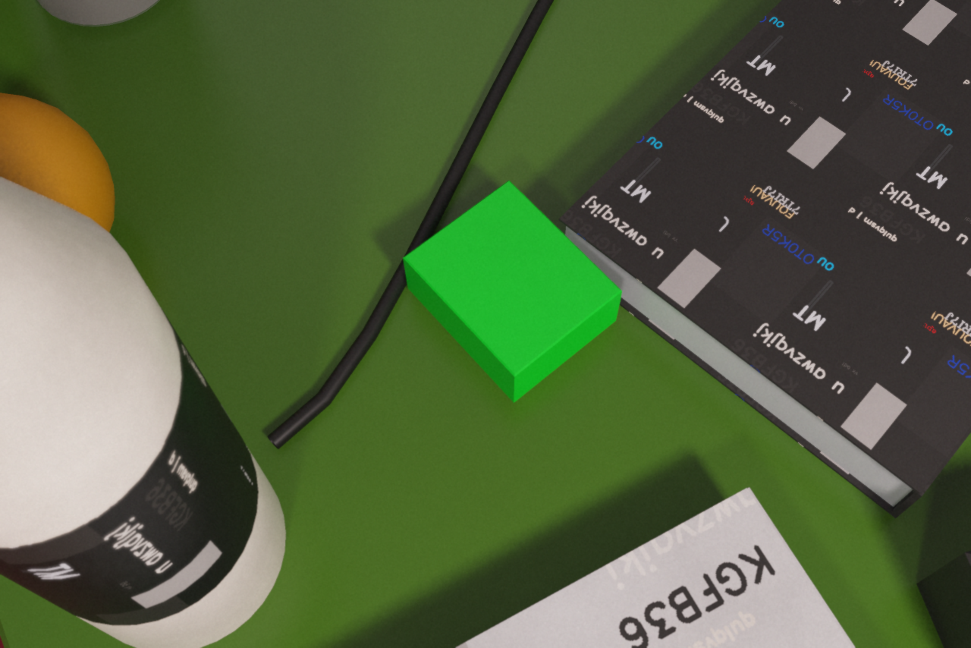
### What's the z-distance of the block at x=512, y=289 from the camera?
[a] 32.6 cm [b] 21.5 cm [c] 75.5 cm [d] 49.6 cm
a

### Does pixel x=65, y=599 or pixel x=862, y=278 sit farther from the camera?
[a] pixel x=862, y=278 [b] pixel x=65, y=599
a

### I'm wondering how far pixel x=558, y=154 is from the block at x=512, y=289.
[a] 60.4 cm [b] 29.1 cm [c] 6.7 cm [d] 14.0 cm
c

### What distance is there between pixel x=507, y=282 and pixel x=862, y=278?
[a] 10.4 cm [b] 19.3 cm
a

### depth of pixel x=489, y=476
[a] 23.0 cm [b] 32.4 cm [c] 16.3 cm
b

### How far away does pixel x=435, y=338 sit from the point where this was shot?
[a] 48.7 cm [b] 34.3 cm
b

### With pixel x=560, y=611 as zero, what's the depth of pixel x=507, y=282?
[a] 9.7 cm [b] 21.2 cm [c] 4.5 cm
c

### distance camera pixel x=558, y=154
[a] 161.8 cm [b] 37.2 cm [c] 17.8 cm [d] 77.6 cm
b

